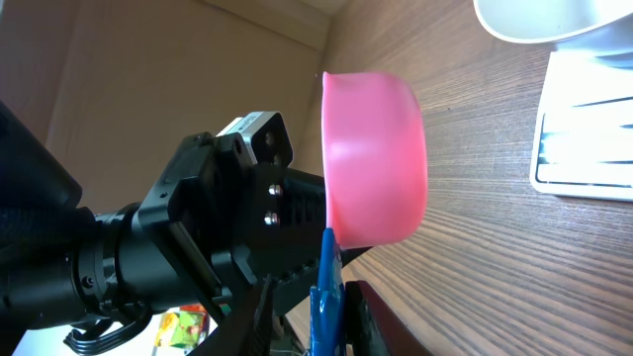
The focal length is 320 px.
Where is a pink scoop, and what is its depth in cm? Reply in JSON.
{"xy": [374, 146], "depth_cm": 10.6}
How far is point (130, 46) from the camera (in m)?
0.766
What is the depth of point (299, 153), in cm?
89.0
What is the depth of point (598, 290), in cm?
20.3
